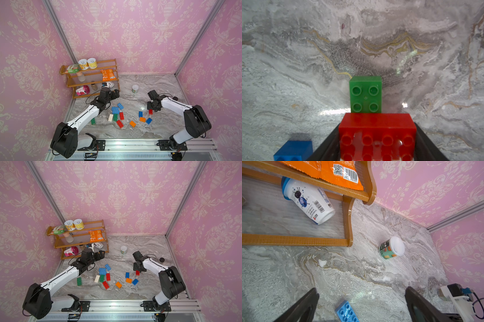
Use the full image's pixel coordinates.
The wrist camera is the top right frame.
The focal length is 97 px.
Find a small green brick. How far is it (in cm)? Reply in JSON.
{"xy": [365, 94], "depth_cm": 9.4}
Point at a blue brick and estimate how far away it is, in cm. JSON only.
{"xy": [293, 150], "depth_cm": 11.6}
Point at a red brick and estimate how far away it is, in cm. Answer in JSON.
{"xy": [377, 139], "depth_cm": 7.7}
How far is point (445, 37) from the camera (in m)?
0.10
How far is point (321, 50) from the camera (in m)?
0.11
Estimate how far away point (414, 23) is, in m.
0.10
